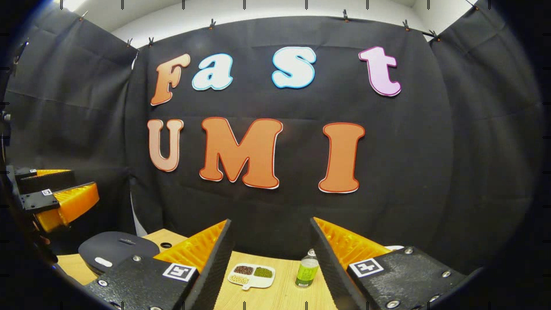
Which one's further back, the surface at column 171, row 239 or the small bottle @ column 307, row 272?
the surface at column 171, row 239
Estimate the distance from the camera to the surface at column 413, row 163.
64.0 cm
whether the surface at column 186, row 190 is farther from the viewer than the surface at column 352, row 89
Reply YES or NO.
YES
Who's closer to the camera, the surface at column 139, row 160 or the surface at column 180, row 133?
the surface at column 180, row 133
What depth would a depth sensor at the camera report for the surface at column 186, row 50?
77.5 cm
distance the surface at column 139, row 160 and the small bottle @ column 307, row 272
108.3 cm
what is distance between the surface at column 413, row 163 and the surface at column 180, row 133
105.7 cm
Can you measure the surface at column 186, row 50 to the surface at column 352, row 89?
86.9 cm
